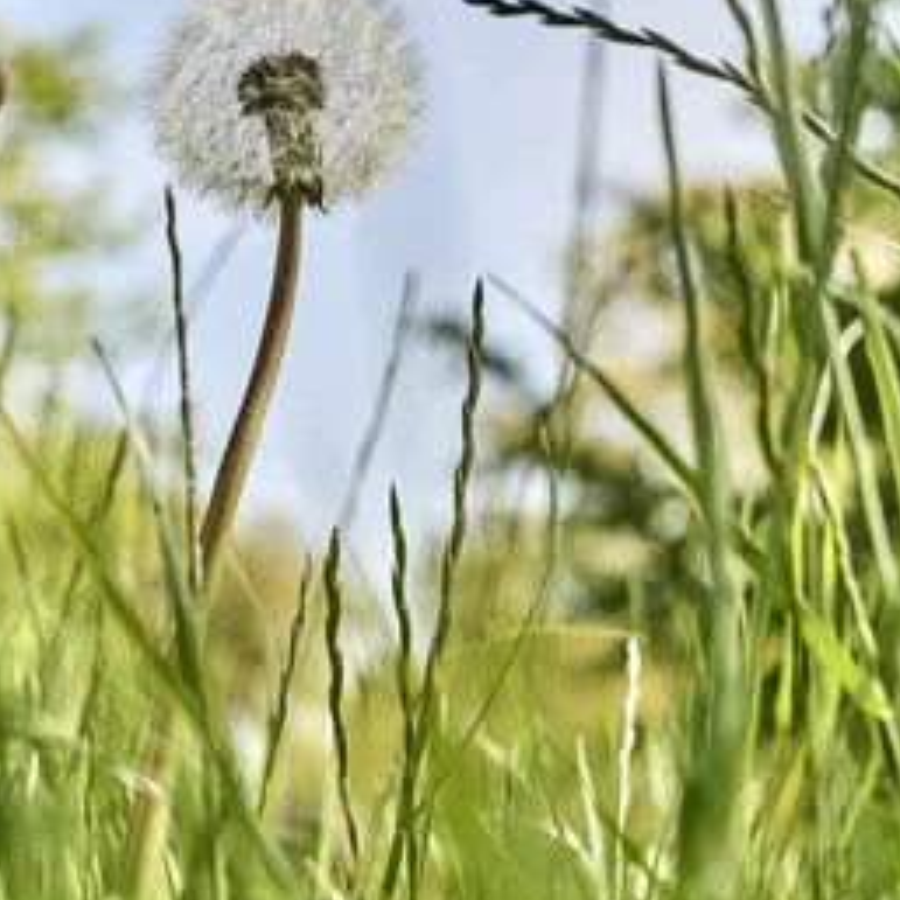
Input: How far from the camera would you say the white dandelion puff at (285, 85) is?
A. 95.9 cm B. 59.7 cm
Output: B
